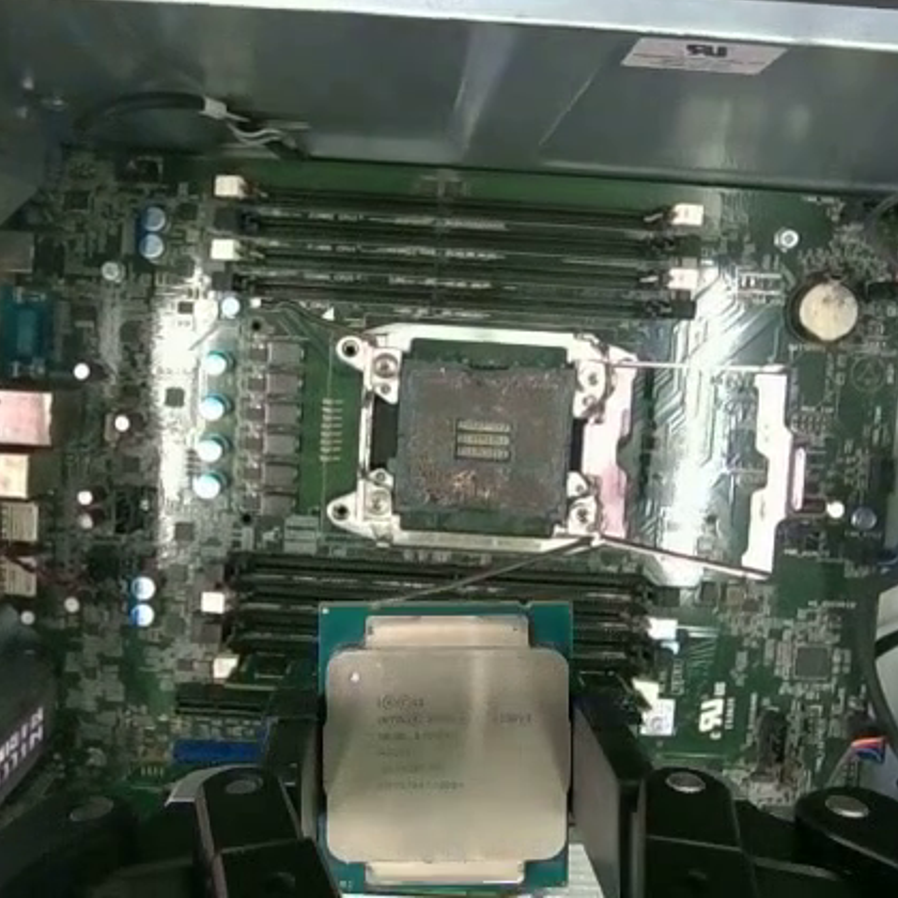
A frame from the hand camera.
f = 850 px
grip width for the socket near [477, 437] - 8.8 cm
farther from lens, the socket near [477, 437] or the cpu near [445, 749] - the socket
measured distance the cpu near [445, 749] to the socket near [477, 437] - 15.5 cm
